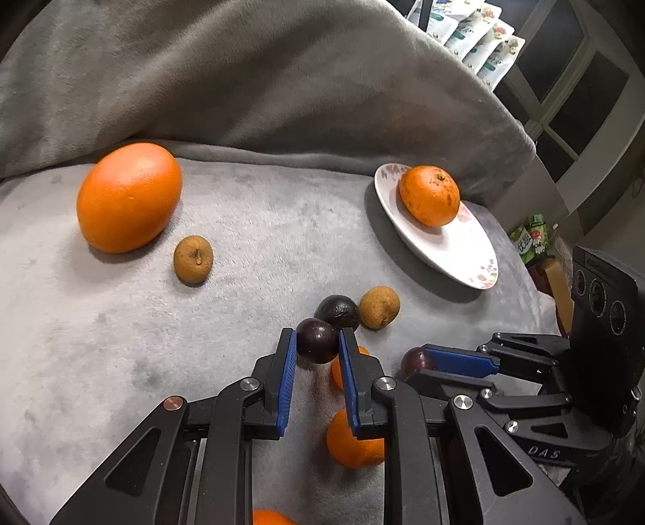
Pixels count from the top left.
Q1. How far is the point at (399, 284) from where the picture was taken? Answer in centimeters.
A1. Looks like 20.7 centimeters.

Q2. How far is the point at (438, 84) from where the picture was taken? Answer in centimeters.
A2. Looks like 20.9 centimeters.

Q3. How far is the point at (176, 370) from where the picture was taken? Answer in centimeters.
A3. Looks like 10.5 centimeters.

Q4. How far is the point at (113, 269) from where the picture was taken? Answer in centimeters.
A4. Looks like 11.7 centimeters.

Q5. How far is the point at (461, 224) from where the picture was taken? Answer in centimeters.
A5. Looks like 29.8 centimeters.

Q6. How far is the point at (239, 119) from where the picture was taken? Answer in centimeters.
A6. Looks like 20.3 centimeters.

